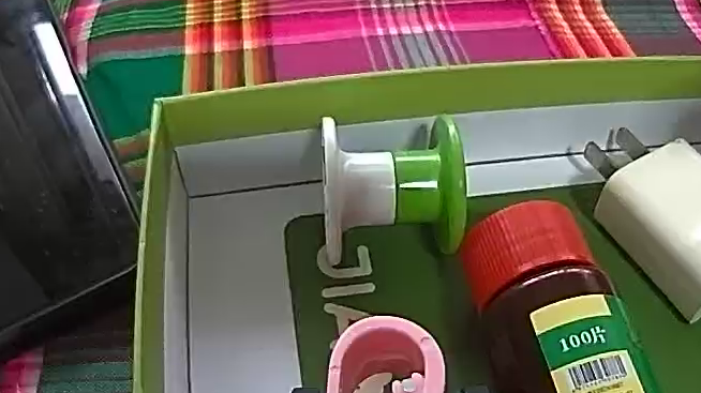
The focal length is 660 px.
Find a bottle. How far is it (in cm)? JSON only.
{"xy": [573, 380], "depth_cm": 11.2}
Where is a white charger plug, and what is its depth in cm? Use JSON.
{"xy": [686, 226], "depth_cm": 14.7}
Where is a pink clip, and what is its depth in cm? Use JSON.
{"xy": [394, 347], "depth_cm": 12.6}
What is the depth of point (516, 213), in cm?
13.6
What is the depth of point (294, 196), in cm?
17.3
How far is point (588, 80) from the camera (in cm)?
16.6
